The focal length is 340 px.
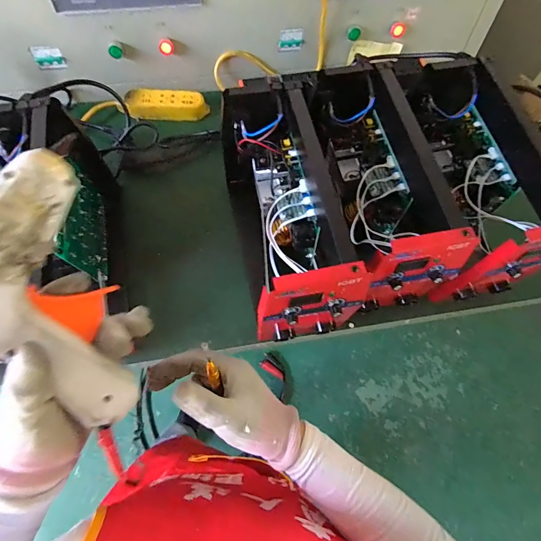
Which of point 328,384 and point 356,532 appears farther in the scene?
point 328,384

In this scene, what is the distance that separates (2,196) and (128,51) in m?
0.748

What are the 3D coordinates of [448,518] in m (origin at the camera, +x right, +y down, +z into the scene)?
(0.654, 0.911, 1.262)

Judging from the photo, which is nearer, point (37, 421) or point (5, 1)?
point (37, 421)

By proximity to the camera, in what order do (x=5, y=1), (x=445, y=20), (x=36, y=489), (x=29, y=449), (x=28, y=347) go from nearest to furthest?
(x=28, y=347) < (x=29, y=449) < (x=36, y=489) < (x=5, y=1) < (x=445, y=20)

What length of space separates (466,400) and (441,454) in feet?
0.794

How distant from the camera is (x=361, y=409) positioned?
4.503 ft

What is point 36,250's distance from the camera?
229mm

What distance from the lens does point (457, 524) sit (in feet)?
4.093

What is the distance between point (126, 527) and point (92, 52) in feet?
3.022

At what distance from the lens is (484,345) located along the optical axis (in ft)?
4.778

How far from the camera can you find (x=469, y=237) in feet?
1.461

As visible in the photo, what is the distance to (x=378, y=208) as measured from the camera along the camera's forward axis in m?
0.590

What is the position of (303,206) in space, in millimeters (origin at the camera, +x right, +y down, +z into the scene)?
(51, -99, 533)

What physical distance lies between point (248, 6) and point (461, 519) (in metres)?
1.702

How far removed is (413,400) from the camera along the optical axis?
1.360 m

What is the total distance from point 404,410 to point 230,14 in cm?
140.6

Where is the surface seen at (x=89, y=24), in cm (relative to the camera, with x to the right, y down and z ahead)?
(-39.2, -53.2, 74.3)

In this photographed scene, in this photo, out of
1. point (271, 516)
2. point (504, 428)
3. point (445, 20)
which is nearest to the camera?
point (271, 516)

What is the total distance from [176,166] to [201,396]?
59.1 cm

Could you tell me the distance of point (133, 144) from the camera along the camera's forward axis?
2.310 ft

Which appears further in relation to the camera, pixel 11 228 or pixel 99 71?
pixel 99 71

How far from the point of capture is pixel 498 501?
126.3 cm
